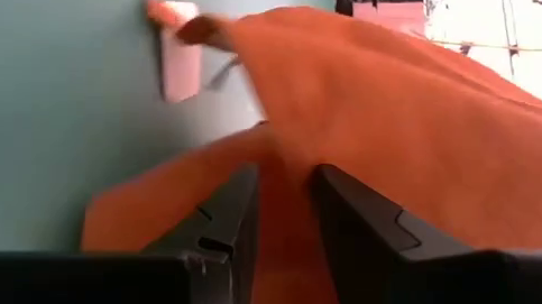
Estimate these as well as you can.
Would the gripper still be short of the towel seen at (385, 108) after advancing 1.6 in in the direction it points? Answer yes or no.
no
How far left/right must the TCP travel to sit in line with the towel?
Taken left-right from the claw, the towel is located 1.4 in to the right.
